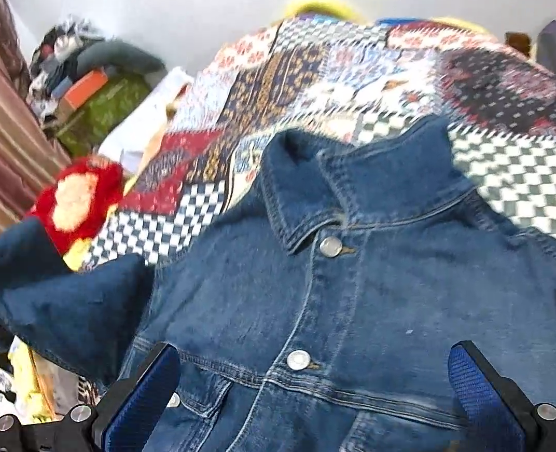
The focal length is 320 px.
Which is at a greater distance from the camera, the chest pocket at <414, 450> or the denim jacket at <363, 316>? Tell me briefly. The denim jacket, by depth.
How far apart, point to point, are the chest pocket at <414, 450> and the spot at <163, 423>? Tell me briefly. Close to 20.3 centimetres.
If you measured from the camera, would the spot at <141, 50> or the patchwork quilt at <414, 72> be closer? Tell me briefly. The patchwork quilt at <414, 72>, I think.
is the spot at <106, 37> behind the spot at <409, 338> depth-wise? yes
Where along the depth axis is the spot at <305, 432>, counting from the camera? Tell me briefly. 17.6 centimetres, roughly.
